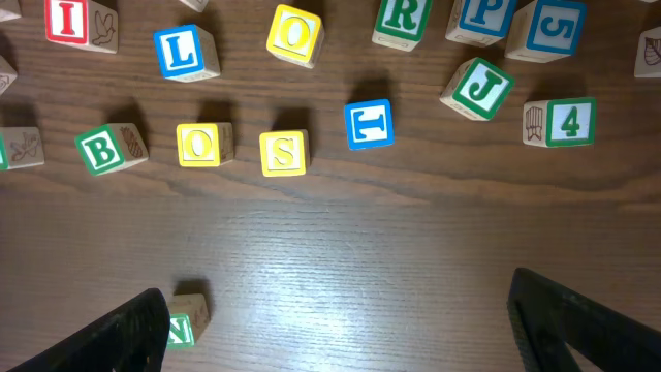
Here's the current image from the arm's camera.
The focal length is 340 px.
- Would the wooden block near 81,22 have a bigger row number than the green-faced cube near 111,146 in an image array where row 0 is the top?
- no
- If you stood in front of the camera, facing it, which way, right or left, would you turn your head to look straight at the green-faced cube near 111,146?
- right
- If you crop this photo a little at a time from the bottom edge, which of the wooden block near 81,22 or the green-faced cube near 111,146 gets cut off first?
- the green-faced cube
